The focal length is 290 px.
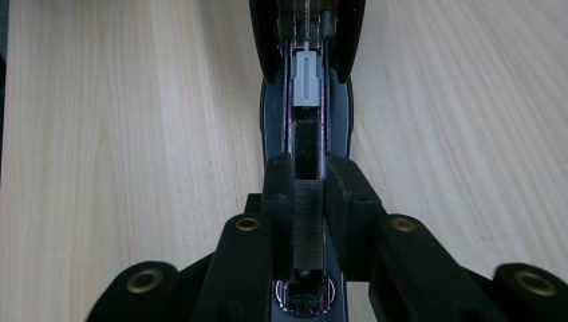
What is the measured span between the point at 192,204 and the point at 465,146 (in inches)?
6.30

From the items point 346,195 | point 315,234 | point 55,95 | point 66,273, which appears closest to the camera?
point 346,195

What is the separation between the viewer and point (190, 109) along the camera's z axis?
0.184 m

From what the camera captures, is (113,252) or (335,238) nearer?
(335,238)

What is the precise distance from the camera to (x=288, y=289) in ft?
0.382

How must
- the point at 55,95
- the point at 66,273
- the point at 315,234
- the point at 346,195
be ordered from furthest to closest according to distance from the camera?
the point at 55,95
the point at 66,273
the point at 315,234
the point at 346,195

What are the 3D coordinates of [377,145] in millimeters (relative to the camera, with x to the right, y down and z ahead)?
(54, -9, 169)

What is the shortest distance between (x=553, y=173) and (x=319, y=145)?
0.459 ft

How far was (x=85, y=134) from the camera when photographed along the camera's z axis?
7.28 inches

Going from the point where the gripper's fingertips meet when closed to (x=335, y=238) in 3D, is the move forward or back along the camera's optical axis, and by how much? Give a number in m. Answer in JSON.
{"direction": "back", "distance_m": 0.027}

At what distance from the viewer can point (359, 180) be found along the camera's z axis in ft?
0.281

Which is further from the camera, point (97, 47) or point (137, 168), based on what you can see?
point (97, 47)

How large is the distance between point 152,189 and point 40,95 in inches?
4.25

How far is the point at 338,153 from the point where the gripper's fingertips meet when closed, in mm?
47

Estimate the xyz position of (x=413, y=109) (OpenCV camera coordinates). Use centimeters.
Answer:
(7.7, -3.1, 17.4)

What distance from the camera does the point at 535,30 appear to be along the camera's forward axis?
0.595ft

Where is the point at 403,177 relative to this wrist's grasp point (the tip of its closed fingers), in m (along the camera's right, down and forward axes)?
(0.059, 0.003, 0.051)

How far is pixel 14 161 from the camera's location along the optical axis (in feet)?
0.603

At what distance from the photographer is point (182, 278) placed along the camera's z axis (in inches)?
2.46

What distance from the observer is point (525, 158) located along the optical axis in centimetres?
16.1

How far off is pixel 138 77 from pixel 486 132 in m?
0.219

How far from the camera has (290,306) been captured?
0.380ft

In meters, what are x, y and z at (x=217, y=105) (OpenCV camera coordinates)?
(-0.042, -0.035, 0.184)

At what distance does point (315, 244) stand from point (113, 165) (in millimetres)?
140

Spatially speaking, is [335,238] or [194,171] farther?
[194,171]

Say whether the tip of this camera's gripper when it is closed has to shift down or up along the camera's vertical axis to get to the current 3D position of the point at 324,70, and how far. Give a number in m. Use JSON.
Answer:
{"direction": "up", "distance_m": 0.049}

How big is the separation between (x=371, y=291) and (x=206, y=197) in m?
0.115
